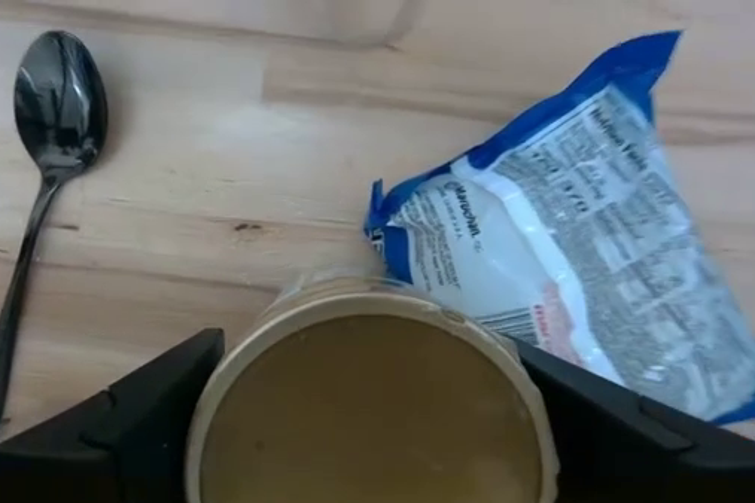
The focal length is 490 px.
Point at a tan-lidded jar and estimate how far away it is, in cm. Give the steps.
Pixel: (368, 432)
Endpoints: (198, 406), (542, 406)
Apparent size = 542 - 198 = 344 px
True size ≈ 5.3 cm
Depth = focal length * true size / apparent size = 490 * 5.3 / 344 = 7.5 cm
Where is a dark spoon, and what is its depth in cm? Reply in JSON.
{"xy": [58, 90], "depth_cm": 17.7}
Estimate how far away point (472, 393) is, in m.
0.074
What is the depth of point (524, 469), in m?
0.074
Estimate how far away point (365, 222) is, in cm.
19.8
